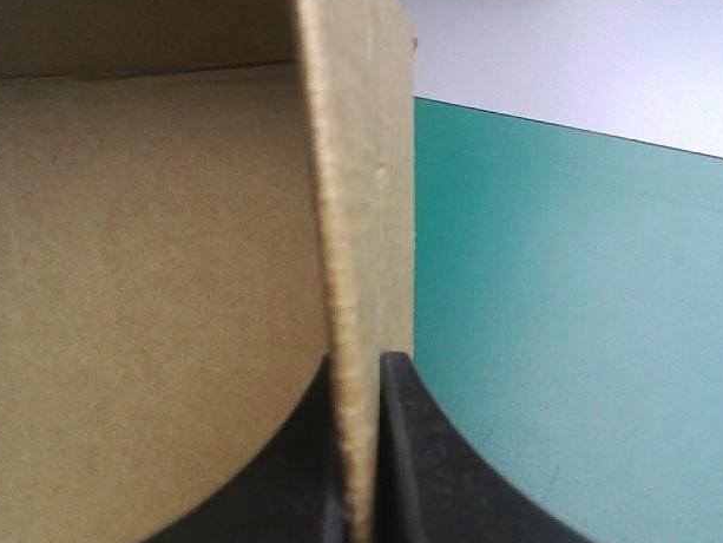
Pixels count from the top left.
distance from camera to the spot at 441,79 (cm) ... 60.9
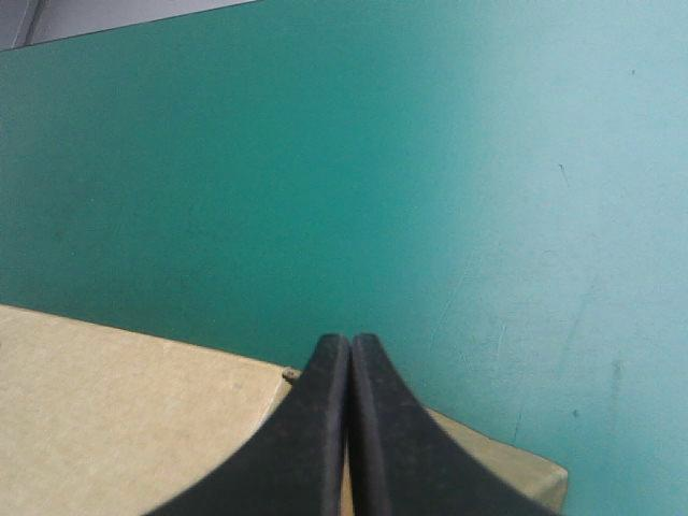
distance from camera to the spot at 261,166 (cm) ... 51.7
